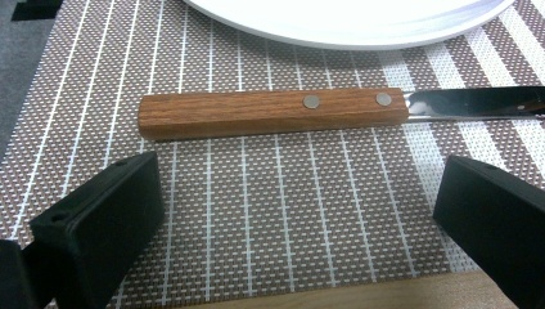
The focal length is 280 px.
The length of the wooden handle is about 0.097 m.
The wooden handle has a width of 0.014 m.
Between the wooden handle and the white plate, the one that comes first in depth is the wooden handle.
